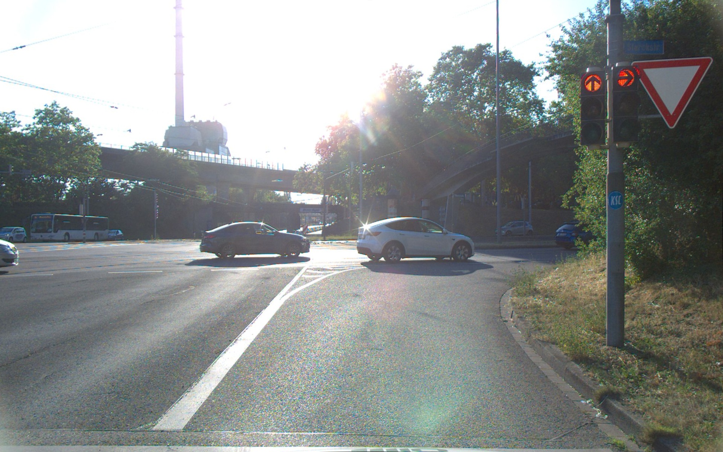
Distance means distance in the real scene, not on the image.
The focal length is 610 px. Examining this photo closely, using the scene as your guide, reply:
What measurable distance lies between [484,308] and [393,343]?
12.6 feet

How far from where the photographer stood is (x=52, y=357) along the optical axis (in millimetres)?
6780

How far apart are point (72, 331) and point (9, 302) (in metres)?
3.84

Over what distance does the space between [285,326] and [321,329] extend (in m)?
0.63

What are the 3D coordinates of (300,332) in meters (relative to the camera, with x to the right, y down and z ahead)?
(-0.92, 1.44, 8.36)

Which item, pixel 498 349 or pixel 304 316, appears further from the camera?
pixel 304 316

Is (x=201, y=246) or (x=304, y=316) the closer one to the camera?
(x=304, y=316)

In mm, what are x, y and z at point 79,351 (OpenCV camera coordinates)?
(-3406, 1454, 7191)

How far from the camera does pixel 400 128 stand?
7588 cm

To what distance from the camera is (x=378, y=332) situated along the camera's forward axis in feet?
27.8

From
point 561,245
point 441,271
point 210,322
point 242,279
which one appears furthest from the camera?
point 561,245

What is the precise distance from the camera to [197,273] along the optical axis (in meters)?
17.8

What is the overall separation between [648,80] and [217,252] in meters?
19.6

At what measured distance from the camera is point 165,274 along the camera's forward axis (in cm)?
1770

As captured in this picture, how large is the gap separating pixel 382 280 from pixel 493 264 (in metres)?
7.04

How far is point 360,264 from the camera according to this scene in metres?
21.4

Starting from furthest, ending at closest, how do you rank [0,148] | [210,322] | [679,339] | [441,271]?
1. [0,148]
2. [441,271]
3. [210,322]
4. [679,339]

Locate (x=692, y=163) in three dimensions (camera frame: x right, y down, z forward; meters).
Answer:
(4.88, -0.84, 9.13)

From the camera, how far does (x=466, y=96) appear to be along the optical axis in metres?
74.0

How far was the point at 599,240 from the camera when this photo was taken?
12583mm

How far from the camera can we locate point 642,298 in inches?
372

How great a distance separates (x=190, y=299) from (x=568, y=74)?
8.14 m
